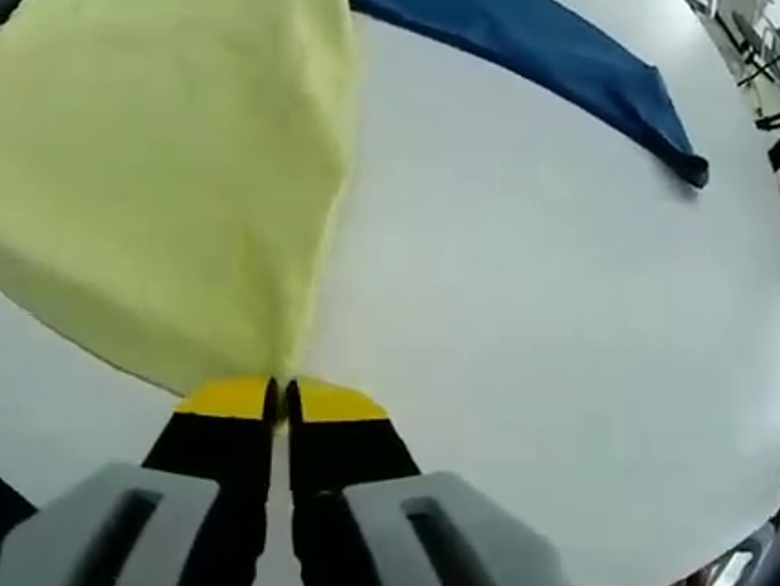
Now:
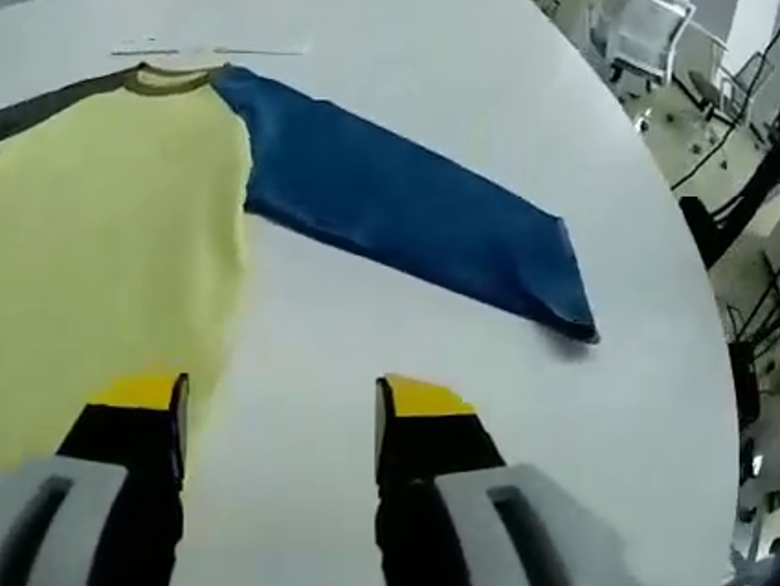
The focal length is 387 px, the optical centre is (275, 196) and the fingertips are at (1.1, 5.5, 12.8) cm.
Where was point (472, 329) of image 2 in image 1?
[596, 149]
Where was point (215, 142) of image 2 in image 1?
out of view
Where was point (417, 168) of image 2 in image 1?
out of view
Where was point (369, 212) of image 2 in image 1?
[479, 20]
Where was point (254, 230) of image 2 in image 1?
[359, 28]
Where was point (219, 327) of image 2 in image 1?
[334, 128]
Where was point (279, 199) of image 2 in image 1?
[382, 1]
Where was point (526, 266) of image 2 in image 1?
[634, 97]
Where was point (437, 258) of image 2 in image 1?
[551, 70]
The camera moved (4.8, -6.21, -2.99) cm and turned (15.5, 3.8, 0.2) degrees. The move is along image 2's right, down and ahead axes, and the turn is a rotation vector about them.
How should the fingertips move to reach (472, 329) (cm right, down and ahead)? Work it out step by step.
Match in image 1: (596, 149)
Lens distortion: too large to triangulate
Estimated depth: about 19.2 cm
Right of the camera: about 11.2 cm
Down from the camera: about 7.6 cm
Offset = (right, down, depth) - fingertips = (11.2, 7.6, 19.2) - (1.1, 5.5, 12.8) = (10.1, 2.1, 6.4) cm
Would the fingertips close on that exact spot? no
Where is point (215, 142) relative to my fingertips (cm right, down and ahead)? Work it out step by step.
Match in image 1: out of view, so can't triangulate
Estimated depth: about 31.8 cm
Right of the camera = (x - centre x) * depth / focal length = (215 - 275) * 31.8 / 387 = -4.9 cm
Down from the camera = (y - centre y) * depth / focal length = (142 - 196) * 31.8 / 387 = -4.4 cm
Offset = (right, down, depth) - fingertips = (-4.9, -4.4, 31.8) - (1.1, 5.5, 12.8) = (-6.0, -9.9, 19.0) cm
Would the fingertips close on that exact spot? no
